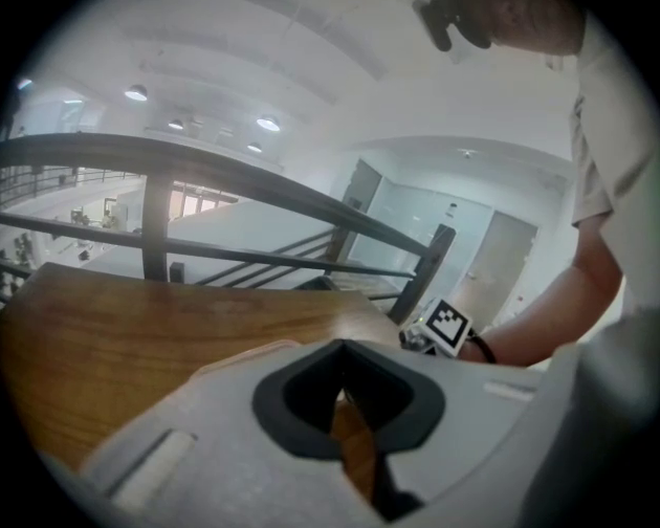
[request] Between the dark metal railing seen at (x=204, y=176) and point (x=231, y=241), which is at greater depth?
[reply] point (x=231, y=241)
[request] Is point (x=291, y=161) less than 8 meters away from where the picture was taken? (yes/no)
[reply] yes
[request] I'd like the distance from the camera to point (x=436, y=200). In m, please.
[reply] 3.10
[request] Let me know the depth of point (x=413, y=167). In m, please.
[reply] 3.52
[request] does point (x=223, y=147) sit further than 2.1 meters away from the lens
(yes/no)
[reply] yes
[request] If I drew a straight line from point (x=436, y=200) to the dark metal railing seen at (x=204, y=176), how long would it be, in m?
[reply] 4.14
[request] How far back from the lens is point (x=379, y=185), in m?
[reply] 3.90
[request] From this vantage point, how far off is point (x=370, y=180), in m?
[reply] 3.70
